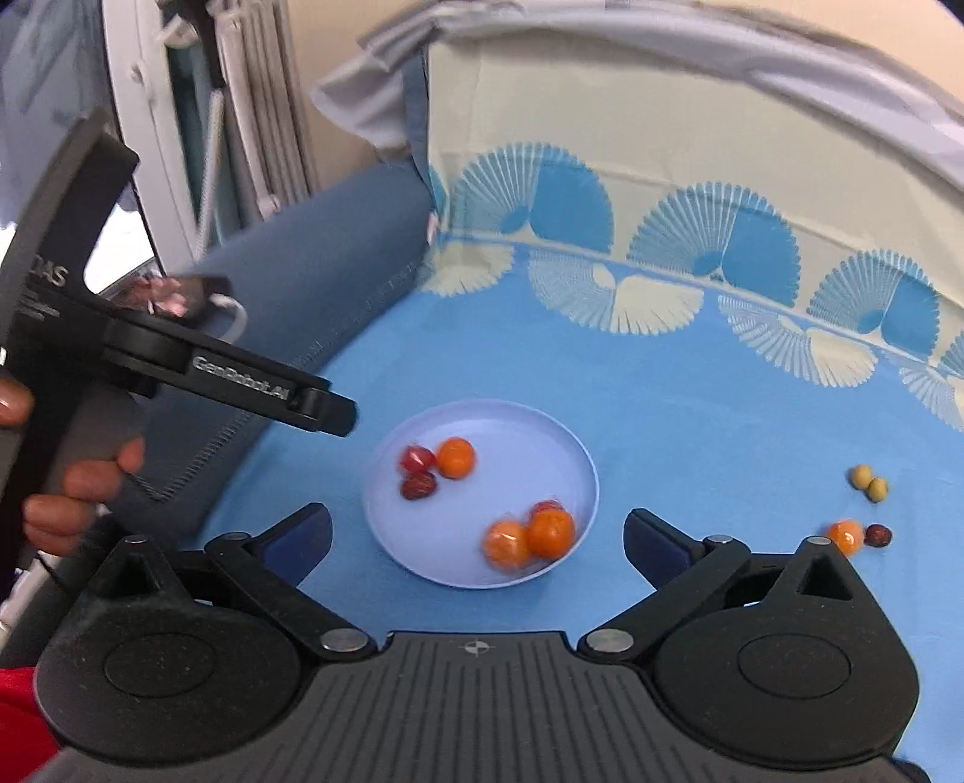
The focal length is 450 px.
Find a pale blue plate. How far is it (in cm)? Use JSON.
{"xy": [530, 461], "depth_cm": 41.4}
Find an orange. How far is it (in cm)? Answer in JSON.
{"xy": [550, 533], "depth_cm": 31.6}
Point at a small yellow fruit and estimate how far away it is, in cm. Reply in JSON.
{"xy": [861, 474], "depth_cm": 34.7}
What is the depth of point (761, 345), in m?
0.529
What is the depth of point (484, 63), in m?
0.561
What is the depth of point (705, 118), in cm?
48.5
